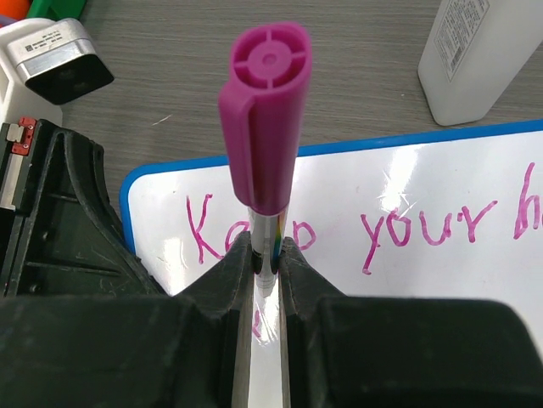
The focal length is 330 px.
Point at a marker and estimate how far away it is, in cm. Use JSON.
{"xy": [263, 97], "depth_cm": 5.3}
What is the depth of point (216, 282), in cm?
9.0
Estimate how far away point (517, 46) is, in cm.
22.3
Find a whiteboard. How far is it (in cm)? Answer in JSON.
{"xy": [427, 214], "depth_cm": 17.5}
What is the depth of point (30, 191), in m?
0.174
